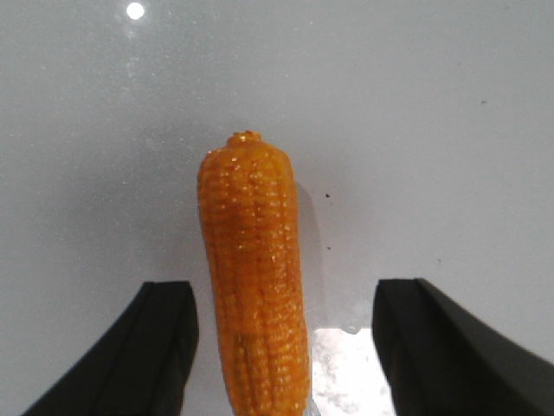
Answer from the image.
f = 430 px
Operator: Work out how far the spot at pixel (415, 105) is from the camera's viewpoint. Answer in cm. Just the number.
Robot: 21.8
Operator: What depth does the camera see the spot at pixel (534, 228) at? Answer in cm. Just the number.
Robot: 21.7
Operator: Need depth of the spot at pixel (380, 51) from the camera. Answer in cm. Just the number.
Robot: 21.9
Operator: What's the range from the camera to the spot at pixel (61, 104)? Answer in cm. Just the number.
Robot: 21.5
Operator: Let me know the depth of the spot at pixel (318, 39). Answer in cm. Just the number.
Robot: 21.9
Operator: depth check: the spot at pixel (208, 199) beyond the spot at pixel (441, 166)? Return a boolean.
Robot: false
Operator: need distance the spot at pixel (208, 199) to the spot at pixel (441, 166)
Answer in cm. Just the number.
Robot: 12.1
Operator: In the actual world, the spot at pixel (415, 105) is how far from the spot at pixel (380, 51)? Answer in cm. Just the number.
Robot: 3.3
